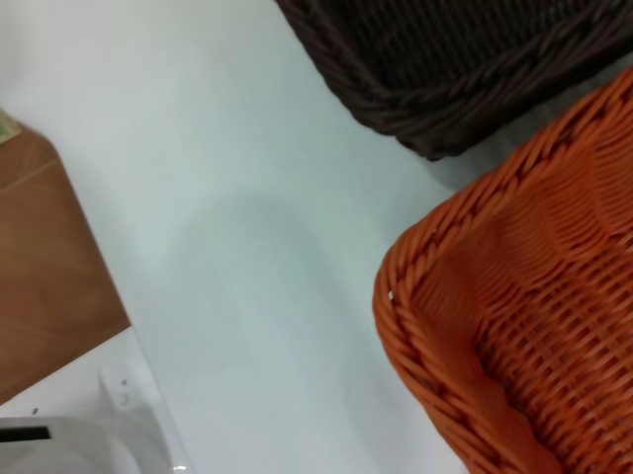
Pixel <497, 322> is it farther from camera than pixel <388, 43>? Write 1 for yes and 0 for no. 0
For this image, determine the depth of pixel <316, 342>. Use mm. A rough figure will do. 308mm
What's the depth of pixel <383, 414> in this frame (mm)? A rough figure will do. 293mm
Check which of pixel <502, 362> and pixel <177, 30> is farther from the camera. Pixel <177, 30>
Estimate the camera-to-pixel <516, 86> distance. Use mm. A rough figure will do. 240mm
